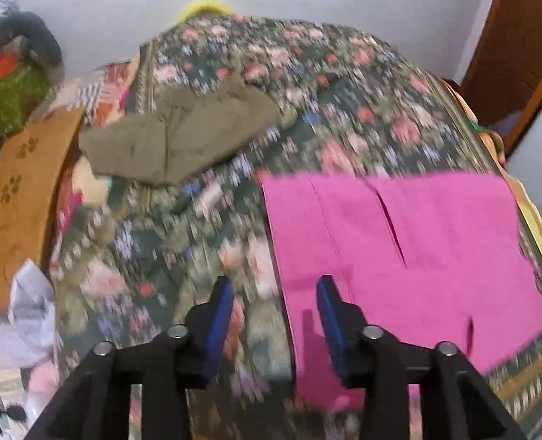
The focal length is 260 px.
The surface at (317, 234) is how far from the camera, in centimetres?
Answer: 19.7
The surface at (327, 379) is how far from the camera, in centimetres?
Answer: 13.4
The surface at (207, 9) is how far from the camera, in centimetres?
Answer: 98.4
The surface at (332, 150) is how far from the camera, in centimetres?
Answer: 28.6
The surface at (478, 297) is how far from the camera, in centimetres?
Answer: 17.0
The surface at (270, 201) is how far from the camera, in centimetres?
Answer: 21.7
